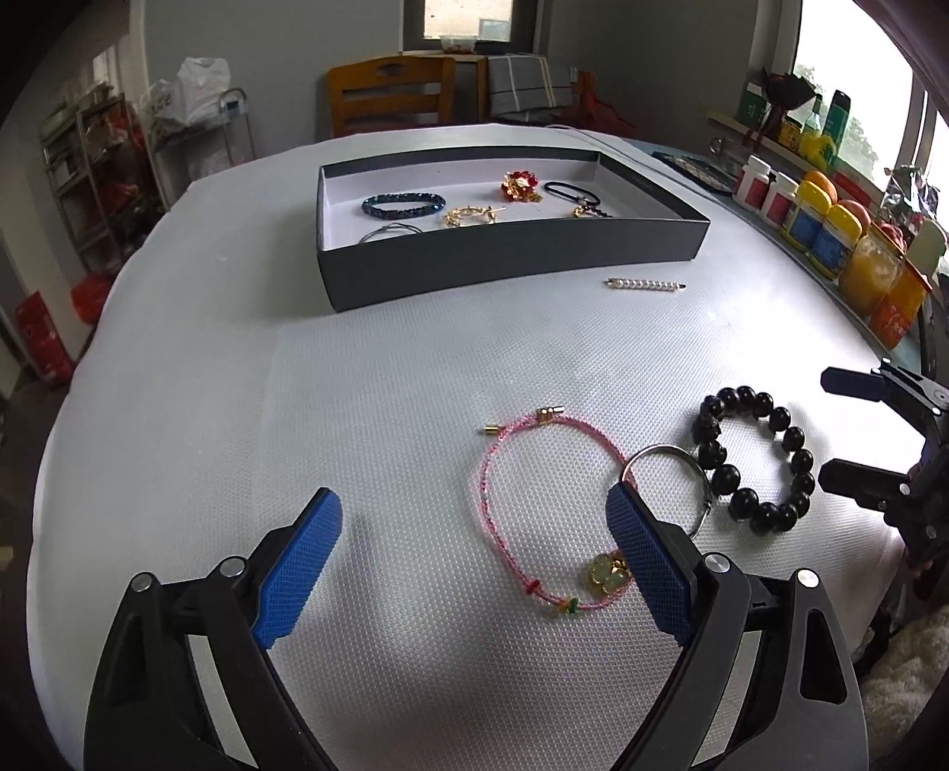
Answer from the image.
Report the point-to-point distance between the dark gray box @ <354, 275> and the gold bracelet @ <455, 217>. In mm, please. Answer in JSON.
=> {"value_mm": 110}
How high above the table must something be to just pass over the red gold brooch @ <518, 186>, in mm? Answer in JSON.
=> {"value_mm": 25}
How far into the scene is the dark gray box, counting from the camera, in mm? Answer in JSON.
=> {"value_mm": 178}
